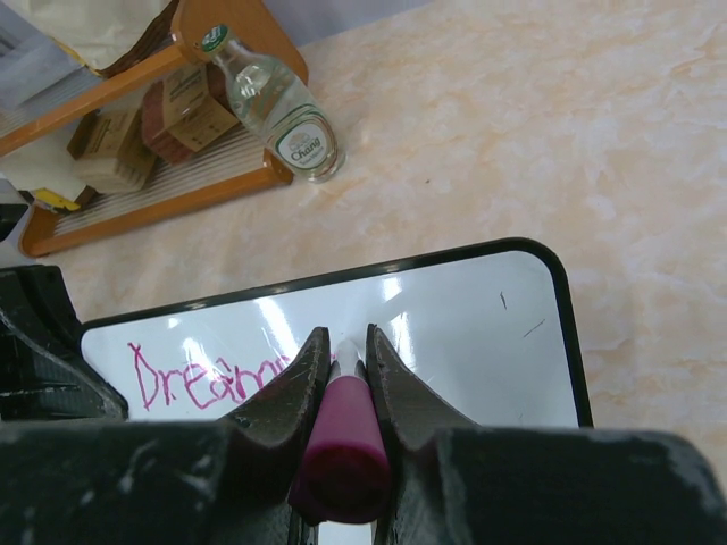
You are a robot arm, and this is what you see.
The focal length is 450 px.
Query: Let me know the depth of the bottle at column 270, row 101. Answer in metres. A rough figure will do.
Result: The camera is 0.38 metres from the bottle at column 270, row 101.
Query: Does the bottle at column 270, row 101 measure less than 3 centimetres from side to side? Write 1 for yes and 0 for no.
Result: 0
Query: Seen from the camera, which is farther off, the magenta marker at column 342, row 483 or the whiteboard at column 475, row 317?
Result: That would be the whiteboard.
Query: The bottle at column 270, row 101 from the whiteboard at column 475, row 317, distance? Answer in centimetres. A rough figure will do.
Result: Looks like 28 centimetres.
